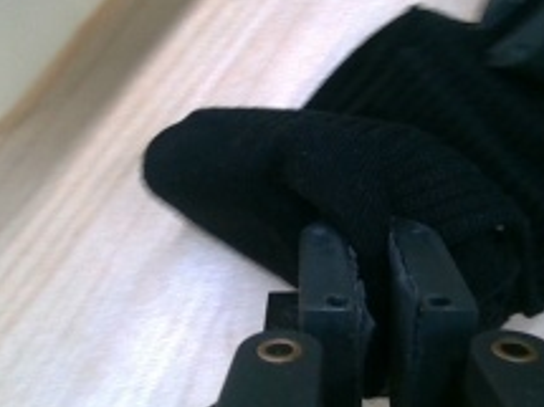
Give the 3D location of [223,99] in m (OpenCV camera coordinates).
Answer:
(-0.014, -0.031, 0.169)

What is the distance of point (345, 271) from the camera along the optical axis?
86 millimetres

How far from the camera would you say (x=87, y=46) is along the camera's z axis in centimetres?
17.6

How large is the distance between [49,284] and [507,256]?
0.402ft

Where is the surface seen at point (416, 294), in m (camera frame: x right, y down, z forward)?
(0.021, 0.013, 0.077)

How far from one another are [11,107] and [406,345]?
0.454 feet

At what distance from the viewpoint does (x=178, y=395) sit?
0.150 meters

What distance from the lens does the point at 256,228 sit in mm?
120

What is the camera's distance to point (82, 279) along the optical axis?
159mm

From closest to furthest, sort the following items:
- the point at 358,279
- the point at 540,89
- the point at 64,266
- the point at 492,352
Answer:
the point at 492,352, the point at 358,279, the point at 540,89, the point at 64,266

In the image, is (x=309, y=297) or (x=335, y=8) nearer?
(x=309, y=297)

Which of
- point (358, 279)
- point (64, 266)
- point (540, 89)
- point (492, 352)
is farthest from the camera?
point (64, 266)

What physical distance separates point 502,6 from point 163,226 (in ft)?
0.348

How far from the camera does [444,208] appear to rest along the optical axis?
10.5cm

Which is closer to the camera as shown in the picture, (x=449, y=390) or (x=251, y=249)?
(x=449, y=390)

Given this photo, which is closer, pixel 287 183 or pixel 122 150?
pixel 287 183

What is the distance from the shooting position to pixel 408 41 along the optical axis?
0.441 ft

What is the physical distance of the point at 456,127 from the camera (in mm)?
127

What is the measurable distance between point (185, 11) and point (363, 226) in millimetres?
111

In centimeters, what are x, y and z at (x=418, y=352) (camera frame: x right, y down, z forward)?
(2.1, 2.1, 7.5)

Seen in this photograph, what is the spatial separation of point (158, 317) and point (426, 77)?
0.096 meters

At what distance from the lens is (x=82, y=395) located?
0.151 meters

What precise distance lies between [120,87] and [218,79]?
30mm
